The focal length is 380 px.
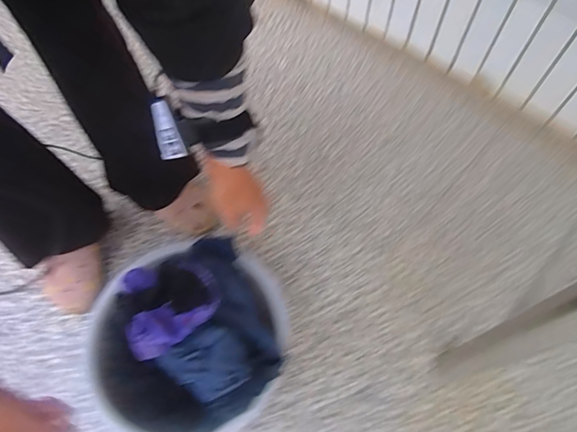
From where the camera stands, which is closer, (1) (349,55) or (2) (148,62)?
(2) (148,62)

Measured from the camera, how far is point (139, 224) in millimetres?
811

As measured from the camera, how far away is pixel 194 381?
0.51 m

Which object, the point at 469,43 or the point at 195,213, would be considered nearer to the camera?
the point at 195,213

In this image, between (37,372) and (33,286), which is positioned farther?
(33,286)

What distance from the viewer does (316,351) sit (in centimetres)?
69.0

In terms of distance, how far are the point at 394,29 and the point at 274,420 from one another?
1.00m

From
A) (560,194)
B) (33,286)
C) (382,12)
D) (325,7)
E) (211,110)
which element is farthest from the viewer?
(325,7)

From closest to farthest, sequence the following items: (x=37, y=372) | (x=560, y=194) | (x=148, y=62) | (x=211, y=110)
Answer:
(x=211, y=110) < (x=148, y=62) < (x=37, y=372) < (x=560, y=194)

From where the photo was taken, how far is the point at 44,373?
2.239 feet

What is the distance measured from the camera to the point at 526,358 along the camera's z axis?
2.263 ft

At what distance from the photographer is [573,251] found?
783 mm

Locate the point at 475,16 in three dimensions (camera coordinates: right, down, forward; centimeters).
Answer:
(42.9, -45.7, 87.0)

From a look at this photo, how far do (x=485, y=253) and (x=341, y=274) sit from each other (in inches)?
12.03

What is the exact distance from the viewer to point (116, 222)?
0.80 meters

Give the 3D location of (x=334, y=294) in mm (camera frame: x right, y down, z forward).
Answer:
(89, 152, 739)

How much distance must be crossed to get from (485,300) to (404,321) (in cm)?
16.7

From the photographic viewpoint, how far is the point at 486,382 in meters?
0.66

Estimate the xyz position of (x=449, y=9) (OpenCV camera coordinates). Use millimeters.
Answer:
(386, -494, 908)

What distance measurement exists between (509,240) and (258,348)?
58.5 centimetres

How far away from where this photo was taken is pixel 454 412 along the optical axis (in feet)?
2.09

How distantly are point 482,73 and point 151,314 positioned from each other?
3.047ft

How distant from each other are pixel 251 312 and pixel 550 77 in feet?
2.69
